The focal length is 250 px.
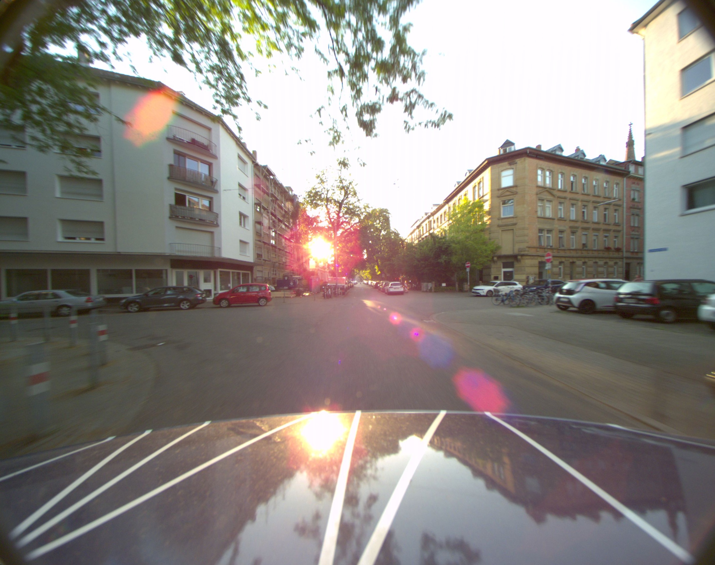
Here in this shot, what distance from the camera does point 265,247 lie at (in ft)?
100

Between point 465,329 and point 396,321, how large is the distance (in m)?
2.70

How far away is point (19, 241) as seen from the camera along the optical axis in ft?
49.7

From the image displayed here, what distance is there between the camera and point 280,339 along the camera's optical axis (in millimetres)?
7496

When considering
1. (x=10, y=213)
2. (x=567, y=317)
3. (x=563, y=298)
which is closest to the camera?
(x=567, y=317)

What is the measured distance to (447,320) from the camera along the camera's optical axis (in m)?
10.4

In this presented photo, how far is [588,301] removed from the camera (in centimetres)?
1028

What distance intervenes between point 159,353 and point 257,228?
24.9 meters

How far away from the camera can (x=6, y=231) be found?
1504 centimetres

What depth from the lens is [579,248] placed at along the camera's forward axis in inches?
1176

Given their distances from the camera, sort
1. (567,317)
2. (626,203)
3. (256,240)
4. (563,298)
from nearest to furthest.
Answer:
1. (567,317)
2. (563,298)
3. (256,240)
4. (626,203)

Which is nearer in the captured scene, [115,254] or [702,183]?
[702,183]

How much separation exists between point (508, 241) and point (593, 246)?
40.9 ft

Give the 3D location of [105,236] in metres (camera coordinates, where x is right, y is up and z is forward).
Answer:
(-16.52, 3.20, 16.38)

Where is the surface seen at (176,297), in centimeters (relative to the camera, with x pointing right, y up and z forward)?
(-1074, -74, 1481)

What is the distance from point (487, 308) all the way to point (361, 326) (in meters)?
8.66

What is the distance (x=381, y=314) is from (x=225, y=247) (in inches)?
623

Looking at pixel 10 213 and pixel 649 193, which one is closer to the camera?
pixel 649 193

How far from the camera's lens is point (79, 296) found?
46.3 feet

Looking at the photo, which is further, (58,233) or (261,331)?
(58,233)

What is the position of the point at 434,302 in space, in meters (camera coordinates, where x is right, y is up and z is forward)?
(5.32, -1.20, 17.60)

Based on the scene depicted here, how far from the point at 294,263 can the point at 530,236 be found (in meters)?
34.7

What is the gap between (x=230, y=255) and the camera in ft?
71.9
